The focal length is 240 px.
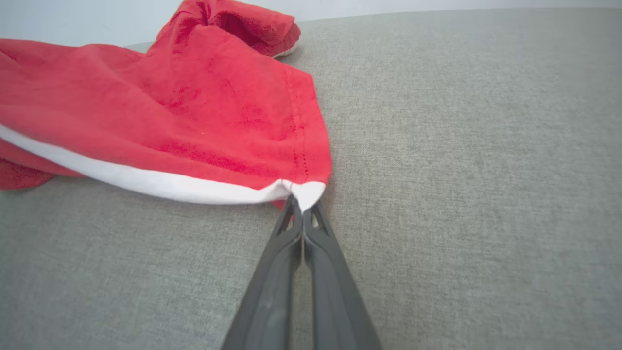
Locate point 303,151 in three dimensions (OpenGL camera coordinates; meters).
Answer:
(-0.005, 0.024, -0.135)

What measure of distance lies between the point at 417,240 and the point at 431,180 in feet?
0.114

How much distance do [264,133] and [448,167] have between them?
0.359ft

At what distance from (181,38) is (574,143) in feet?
0.919

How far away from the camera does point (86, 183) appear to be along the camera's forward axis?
6.38 inches

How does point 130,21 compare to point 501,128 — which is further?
point 130,21

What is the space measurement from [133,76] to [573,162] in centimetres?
30.3

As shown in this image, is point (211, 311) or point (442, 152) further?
point (442, 152)

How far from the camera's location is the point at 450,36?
0.215m

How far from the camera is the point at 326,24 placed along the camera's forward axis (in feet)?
0.917

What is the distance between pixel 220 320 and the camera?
10.4 centimetres

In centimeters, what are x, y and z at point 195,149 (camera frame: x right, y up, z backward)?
(-7.4, 2.8, -14.9)

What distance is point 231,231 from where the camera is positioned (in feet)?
0.410

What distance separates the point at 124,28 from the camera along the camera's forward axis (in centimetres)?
59.7

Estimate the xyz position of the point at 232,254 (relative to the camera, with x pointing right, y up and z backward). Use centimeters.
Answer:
(-4.0, -3.0, -11.8)

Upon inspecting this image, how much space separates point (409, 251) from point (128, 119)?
0.650 feet

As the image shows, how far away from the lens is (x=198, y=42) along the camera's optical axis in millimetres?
187

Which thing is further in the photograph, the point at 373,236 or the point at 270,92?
the point at 270,92

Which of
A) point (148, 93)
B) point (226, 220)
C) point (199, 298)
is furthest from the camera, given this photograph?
point (148, 93)

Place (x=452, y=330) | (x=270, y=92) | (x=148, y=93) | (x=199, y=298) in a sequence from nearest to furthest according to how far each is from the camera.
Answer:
(x=452, y=330), (x=199, y=298), (x=270, y=92), (x=148, y=93)

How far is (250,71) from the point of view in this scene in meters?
0.168

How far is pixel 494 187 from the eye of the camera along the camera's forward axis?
0.380 ft

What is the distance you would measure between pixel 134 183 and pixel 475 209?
0.190 metres
